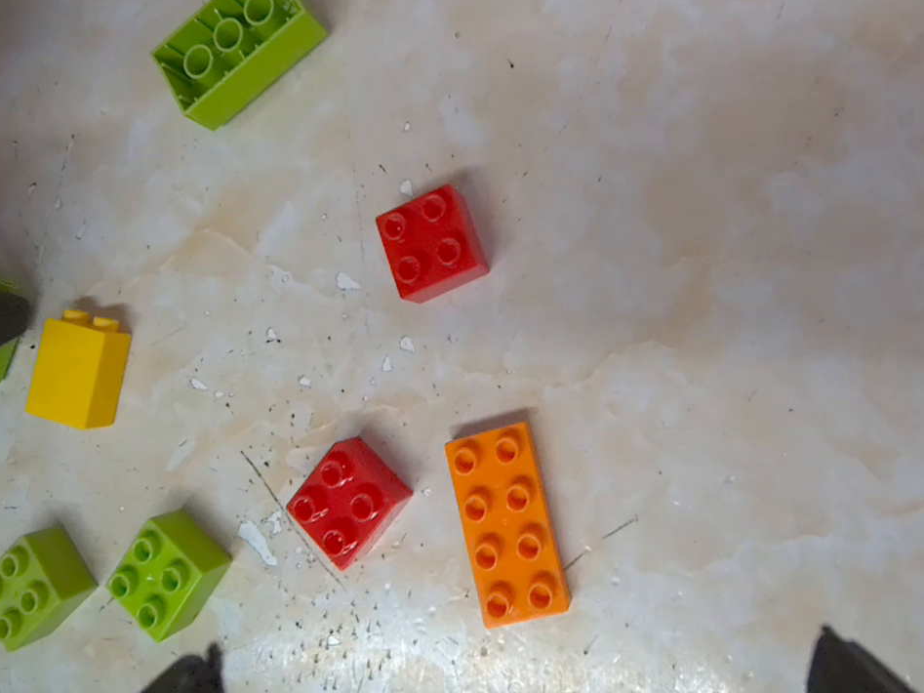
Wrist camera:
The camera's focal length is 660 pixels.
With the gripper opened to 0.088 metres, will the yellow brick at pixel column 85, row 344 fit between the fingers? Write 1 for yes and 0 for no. 1
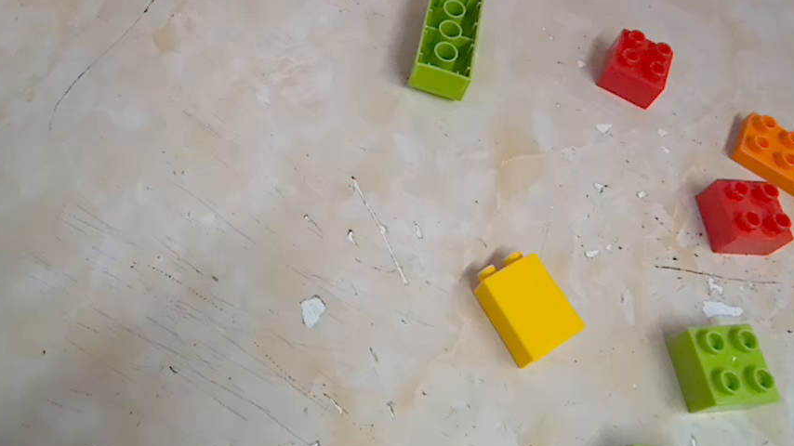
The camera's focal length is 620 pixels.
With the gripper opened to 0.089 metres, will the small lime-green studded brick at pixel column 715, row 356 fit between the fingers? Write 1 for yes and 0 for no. 1
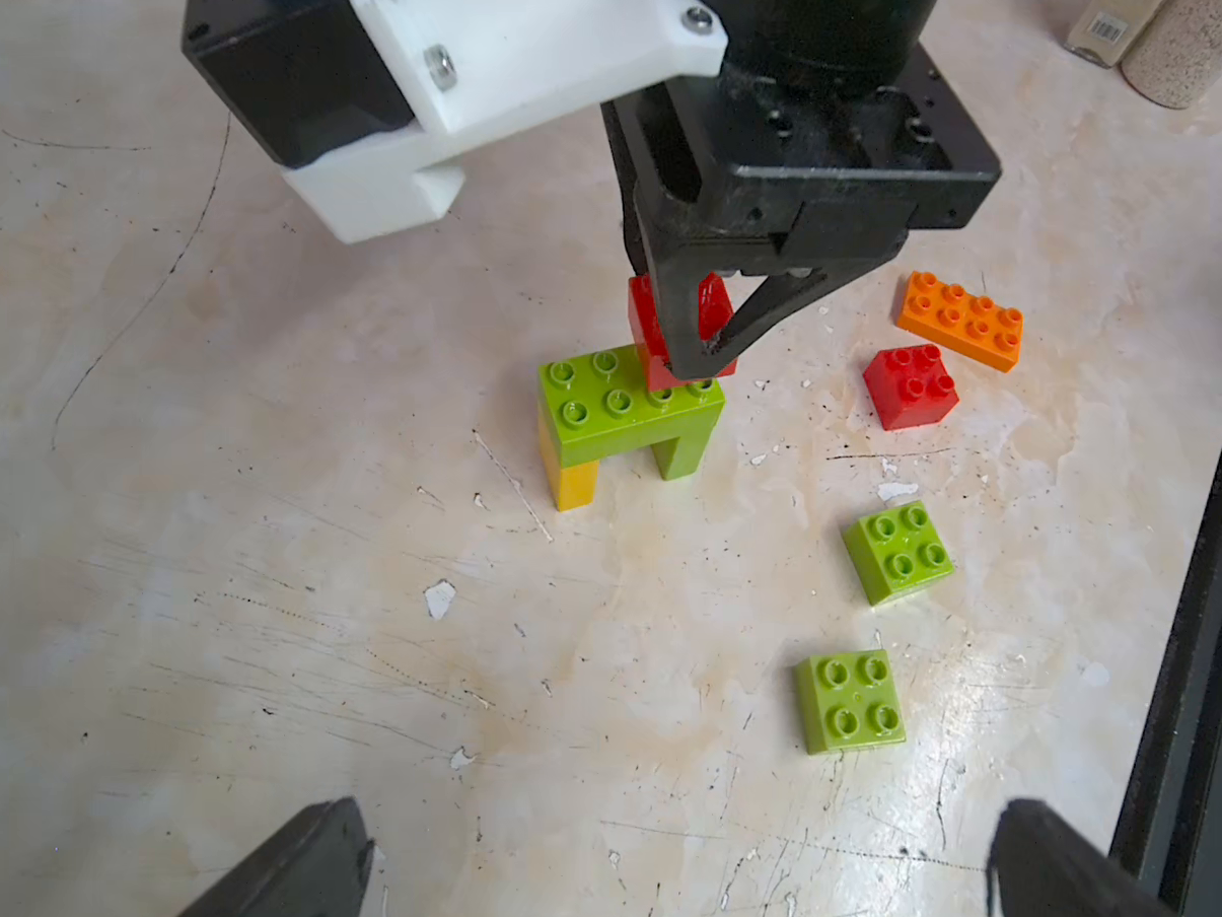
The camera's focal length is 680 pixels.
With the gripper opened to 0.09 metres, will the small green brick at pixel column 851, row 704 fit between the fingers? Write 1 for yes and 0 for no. 1
